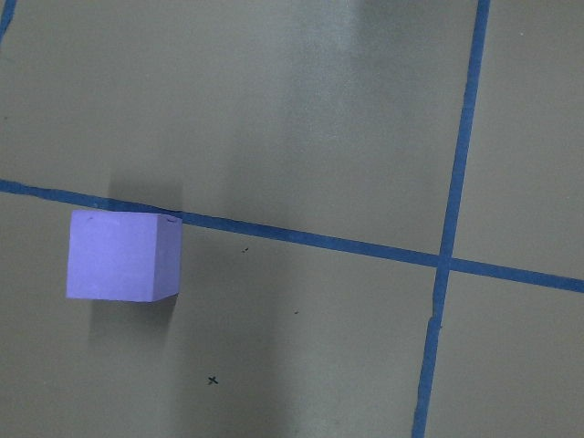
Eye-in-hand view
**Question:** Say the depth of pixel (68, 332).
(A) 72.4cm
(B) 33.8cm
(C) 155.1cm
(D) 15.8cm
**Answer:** B

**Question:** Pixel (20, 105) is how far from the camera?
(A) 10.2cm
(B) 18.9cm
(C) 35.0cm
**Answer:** C

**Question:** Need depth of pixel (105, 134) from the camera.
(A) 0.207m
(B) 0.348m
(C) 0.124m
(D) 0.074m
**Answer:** B

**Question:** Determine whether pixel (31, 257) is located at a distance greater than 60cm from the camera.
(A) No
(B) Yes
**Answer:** A

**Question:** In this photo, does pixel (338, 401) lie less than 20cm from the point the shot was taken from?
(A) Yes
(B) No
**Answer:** B

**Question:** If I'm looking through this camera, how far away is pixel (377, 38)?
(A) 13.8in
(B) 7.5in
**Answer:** A

